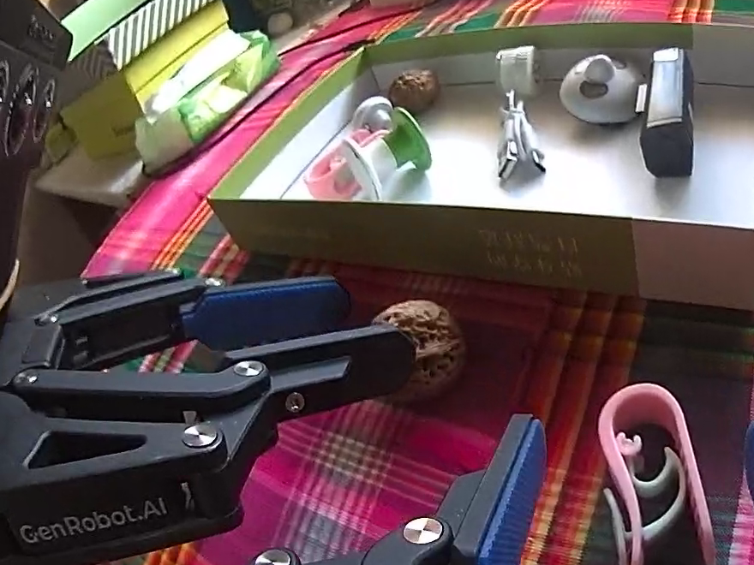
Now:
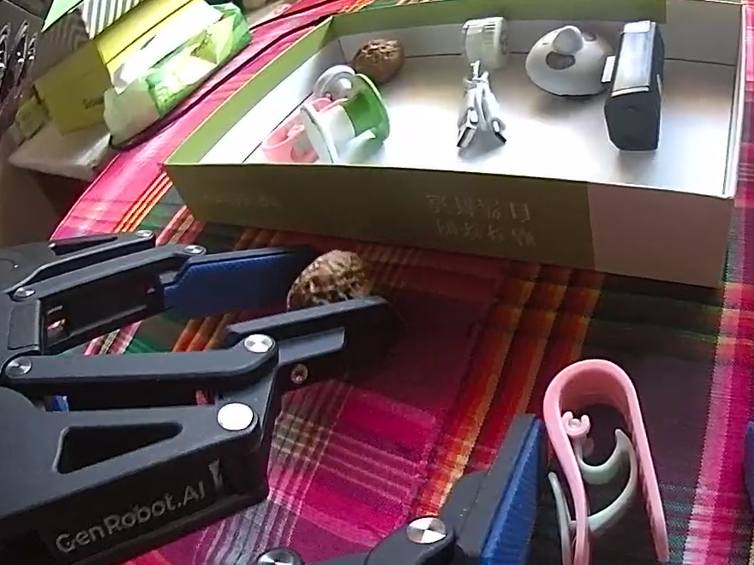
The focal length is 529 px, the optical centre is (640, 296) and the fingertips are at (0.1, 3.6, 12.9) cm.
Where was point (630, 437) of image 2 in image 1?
[679, 454]
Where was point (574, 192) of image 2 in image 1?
[618, 227]
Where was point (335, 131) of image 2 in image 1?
[377, 163]
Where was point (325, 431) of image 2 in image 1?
[386, 455]
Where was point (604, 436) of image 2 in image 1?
[654, 453]
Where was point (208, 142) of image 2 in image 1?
[249, 175]
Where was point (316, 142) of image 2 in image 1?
[359, 174]
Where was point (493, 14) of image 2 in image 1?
[525, 43]
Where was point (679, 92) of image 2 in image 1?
[710, 118]
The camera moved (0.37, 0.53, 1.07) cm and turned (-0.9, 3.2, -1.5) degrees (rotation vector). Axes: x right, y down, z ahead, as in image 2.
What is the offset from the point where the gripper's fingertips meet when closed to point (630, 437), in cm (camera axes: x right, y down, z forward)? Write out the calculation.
Match in image 1: (679, 454)
Lens distortion: too large to triangulate
Depth ≈ 11.5 cm
Right of the camera = (x - centre x) · depth / focal length = (630 - 640) · 11.5 / 529 = -0.2 cm
Down from the camera = (y - centre y) · depth / focal length = (437 - 296) · 11.5 / 529 = 3.1 cm
From the fingertips = (right, down, depth) - fingertips = (-0.2, 3.1, 11.5) - (0.1, 3.6, 12.9) = (-0.3, -0.5, -1.4) cm
Between the fingers? yes
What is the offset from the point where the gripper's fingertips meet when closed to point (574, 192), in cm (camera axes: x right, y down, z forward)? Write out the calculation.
Match in image 1: (618, 227)
Lens distortion: too large to triangulate
Depth ≈ 13.5 cm
Right of the camera = (x - centre x) · depth / focal length = (574 - 640) · 13.5 / 529 = -1.7 cm
Down from the camera = (y - centre y) · depth / focal length = (192 - 296) · 13.5 / 529 = -2.7 cm
From the fingertips = (right, down, depth) - fingertips = (-1.7, -2.7, 13.5) - (0.1, 3.6, 12.9) = (-1.8, -6.3, 0.6) cm
Between the fingers? no
